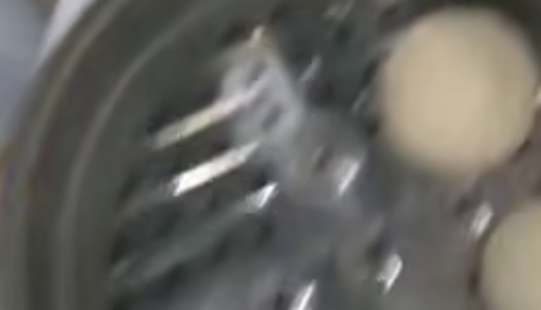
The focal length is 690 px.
distance from the surface at (403, 242) to the surface at (62, 249)? (Unit: inches) Return JSON.
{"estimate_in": 6}

distance from the surface at (182, 106) to the surface at (339, 44)? (Unit: inches) Return JSON.
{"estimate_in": 3}

distance from the surface at (473, 100) to the surface at (430, 176)? (Unit: inches) Return JSON.
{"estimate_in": 2}

Tell me how far into the scene the surface at (62, 249) sits, measured from the camera. (Unit: inches) Return JSON.
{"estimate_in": 12}

How far is the surface at (83, 220) from where the picture was taken? (Unit: inches) Return JSON.
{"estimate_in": 13}

Tell me how far into the scene the surface at (473, 100) sits, measured from the camera. (Unit: inches) Return JSON.
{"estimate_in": 11}

Looking at this photo, what's the depth of the surface at (430, 176)? (Unit: inches) Return JSON.
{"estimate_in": 13}

